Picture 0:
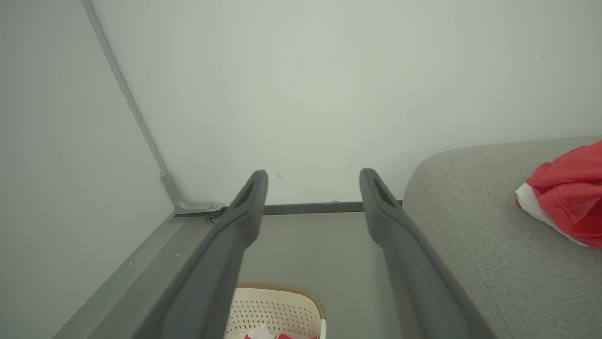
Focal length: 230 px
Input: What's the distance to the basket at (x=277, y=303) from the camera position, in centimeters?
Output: 52.6
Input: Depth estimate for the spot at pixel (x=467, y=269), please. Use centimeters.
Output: 27.9
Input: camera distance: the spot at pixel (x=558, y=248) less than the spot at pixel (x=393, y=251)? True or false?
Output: False.
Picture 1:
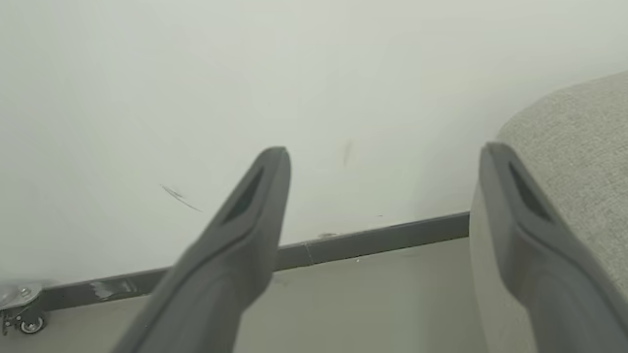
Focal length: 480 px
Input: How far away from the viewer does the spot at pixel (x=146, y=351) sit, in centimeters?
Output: 6.9
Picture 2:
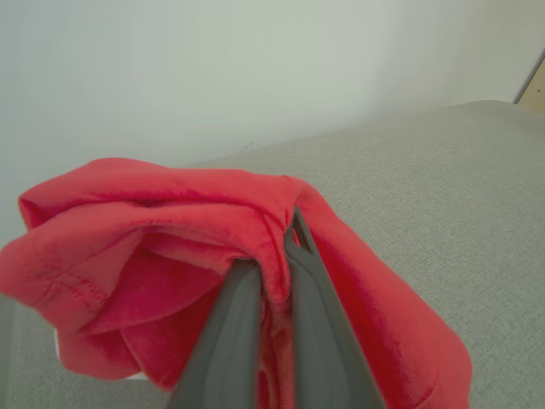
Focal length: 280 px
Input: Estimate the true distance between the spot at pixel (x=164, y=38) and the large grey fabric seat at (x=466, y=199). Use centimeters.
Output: 54.1
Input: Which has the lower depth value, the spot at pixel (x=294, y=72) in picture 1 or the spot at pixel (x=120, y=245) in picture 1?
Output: spot at pixel (x=294, y=72) in picture 1
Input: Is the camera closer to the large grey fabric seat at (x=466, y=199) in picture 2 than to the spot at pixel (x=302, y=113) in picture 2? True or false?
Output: True.
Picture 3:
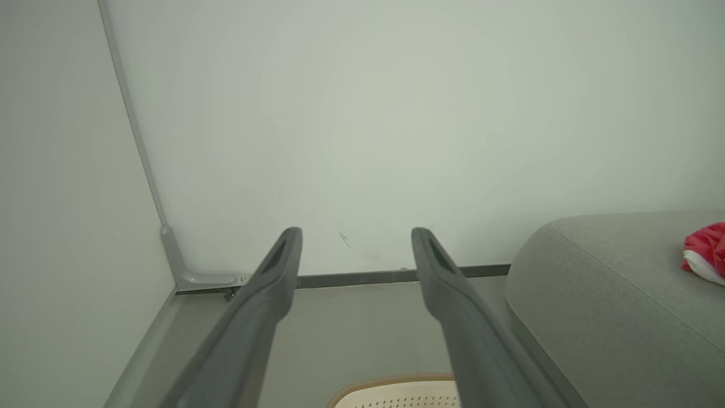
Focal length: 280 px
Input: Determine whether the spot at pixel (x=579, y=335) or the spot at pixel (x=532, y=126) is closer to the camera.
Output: spot at pixel (x=579, y=335)
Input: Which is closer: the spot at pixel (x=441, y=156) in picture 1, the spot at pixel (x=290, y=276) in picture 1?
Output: spot at pixel (x=441, y=156) in picture 1
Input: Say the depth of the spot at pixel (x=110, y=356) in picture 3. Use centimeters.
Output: 52.3
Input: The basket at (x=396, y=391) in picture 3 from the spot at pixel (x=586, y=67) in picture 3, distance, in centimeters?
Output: 89.7
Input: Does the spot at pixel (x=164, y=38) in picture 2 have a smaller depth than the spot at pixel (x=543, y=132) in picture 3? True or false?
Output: True.
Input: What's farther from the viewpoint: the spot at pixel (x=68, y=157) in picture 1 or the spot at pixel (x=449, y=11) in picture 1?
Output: spot at pixel (x=68, y=157) in picture 1
